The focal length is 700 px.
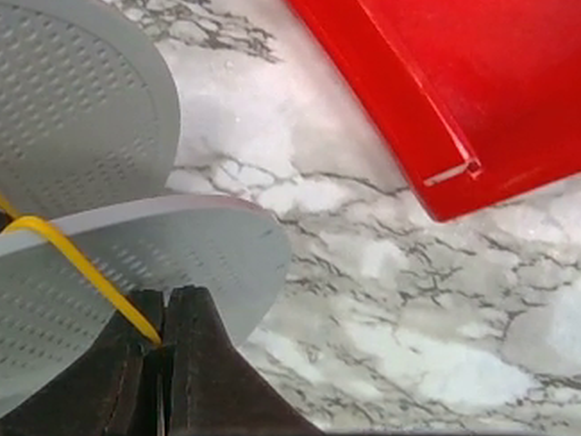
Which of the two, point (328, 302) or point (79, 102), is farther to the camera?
point (328, 302)

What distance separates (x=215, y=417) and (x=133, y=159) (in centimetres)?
13.0

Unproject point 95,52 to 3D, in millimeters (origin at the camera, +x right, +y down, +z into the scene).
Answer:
(-45, -38, 159)

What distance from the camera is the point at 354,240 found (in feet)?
0.934

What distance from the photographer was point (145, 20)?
27.6cm

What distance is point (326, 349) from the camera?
28.7 centimetres

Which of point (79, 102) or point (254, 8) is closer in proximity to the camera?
point (79, 102)

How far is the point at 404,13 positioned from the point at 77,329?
0.630 feet

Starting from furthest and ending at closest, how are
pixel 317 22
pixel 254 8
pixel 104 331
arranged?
pixel 254 8 > pixel 317 22 > pixel 104 331

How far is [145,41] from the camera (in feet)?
0.542

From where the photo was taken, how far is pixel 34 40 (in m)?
0.146

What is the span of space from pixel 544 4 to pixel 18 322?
0.770 feet

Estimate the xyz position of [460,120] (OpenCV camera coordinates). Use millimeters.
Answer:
(64, -37, 279)

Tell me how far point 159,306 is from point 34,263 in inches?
1.03

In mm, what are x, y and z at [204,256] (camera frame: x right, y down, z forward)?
(-18, 8, 146)

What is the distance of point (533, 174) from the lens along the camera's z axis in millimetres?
223

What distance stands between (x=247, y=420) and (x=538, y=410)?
0.242 metres

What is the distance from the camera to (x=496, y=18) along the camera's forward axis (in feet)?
0.911

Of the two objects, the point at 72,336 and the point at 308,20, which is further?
the point at 308,20

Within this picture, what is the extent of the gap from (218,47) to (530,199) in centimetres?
13.5

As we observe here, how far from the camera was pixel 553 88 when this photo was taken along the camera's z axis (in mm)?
277

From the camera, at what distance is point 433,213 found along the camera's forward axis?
0.255 m

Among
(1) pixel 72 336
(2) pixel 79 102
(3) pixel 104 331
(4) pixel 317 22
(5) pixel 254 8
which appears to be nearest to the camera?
(3) pixel 104 331
